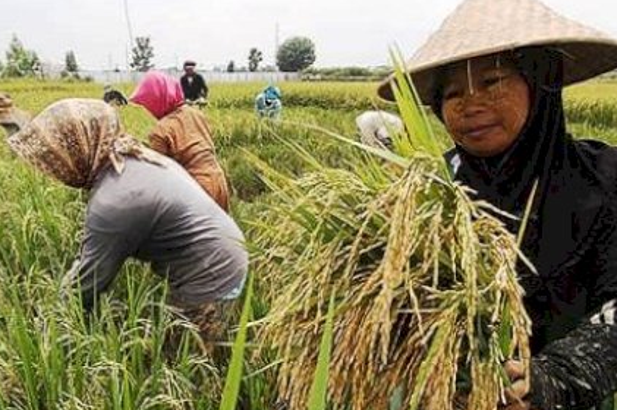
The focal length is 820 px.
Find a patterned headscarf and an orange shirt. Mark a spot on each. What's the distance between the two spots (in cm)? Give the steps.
Patterned headscarf: pixel (78, 142), depth ~ 227.4 cm
Orange shirt: pixel (191, 150), depth ~ 353.2 cm
Gap across the image ~ 28.9 cm
Depth gap = 353.2 - 227.4 = 125.8 cm
Distance = sqrt(gap across the image**2 + depth gap**2) = sqrt(28.9**2 + 125.8**2) = 129.1 cm
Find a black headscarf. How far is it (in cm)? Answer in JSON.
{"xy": [553, 179], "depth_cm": 137.9}
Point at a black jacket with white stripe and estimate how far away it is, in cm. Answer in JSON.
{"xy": [591, 274], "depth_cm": 134.6}
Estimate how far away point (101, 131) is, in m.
2.29
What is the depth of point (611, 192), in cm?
133.4
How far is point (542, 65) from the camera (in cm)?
137.8
